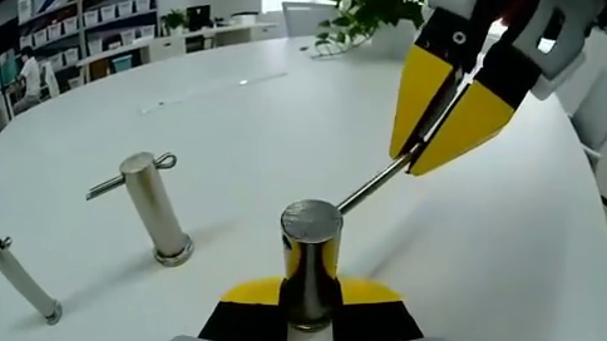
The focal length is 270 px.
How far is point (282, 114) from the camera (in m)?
0.327
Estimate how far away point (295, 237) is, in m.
0.079
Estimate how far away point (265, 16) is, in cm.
383.1
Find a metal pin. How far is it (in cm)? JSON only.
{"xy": [310, 221], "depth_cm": 8.4}
